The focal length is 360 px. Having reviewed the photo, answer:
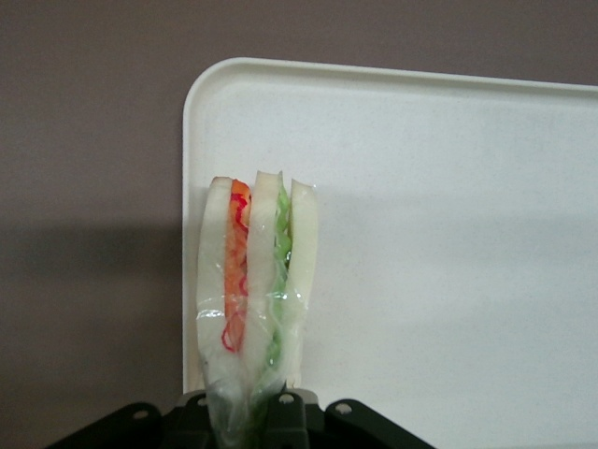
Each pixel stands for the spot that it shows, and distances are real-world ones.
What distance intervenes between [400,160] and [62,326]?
0.23 meters

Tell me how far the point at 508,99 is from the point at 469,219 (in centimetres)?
8.2

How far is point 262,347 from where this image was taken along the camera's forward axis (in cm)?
12.0

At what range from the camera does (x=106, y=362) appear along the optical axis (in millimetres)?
219

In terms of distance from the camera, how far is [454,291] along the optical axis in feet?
0.79

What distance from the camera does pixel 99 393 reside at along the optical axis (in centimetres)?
22.0

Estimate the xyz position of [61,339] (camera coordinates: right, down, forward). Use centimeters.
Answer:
(-14.3, 6.5, 21.4)

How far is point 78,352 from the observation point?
21.6 centimetres

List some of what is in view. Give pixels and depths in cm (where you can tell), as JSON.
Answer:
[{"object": "clear-wrapped sandwich", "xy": [257, 281]}, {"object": "cream-beige tray", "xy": [448, 233], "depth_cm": 23.6}]

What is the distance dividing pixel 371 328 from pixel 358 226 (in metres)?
0.07

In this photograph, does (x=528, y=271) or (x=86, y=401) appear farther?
(x=528, y=271)

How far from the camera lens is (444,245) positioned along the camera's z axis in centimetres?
23.6

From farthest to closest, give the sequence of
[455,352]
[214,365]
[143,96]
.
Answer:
[455,352] > [143,96] > [214,365]

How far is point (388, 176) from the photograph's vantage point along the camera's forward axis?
0.23 metres

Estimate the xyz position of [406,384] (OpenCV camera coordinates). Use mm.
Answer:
(70, 104, 241)

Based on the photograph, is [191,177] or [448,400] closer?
[191,177]

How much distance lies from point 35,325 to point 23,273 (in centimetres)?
3.1

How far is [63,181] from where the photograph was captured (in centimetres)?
20.7
